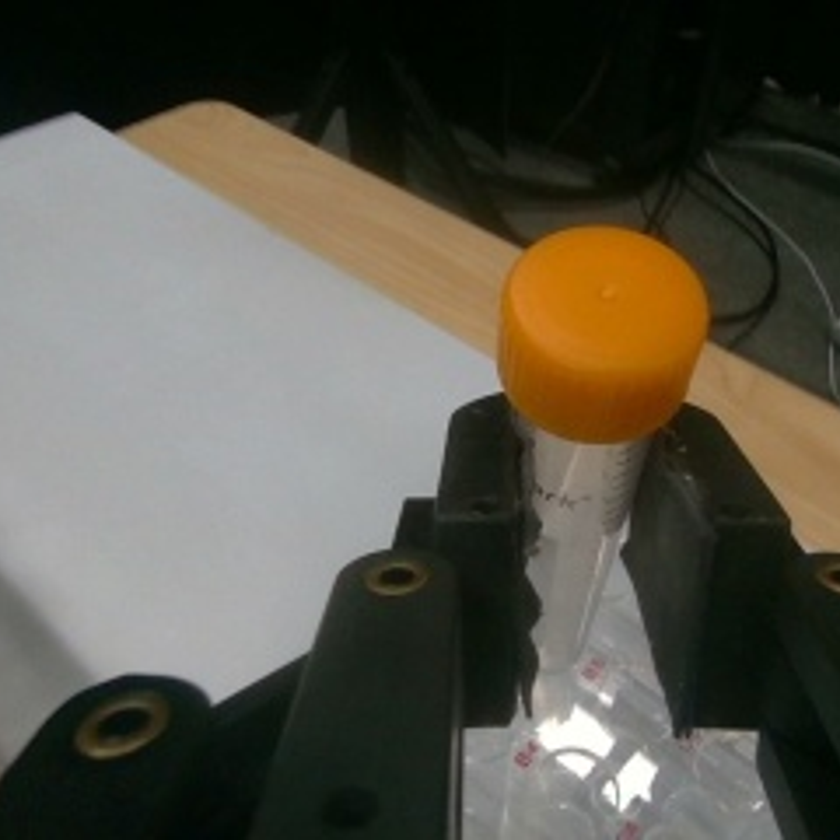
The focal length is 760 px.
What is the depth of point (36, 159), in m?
0.447
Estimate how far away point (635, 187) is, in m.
1.615
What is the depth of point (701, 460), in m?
0.084
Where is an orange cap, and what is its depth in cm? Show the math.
Location: (603, 320)
Endpoints: (584, 438), (619, 227)
Size in pixels = √((619 - 584)² + (438 - 227)²) = 214 px
Real size ≈ 1.8 cm
Depth = focal length · real size / size in pixels = 760 · 1.8 / 214 = 6.4 cm
